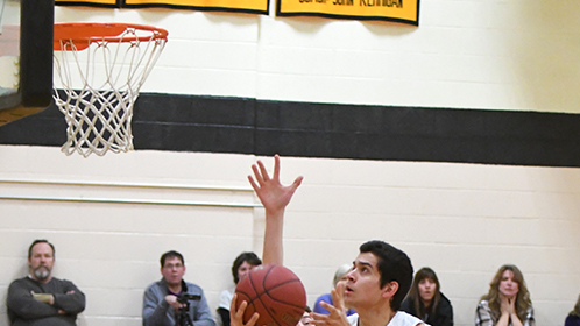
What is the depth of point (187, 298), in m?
13.926
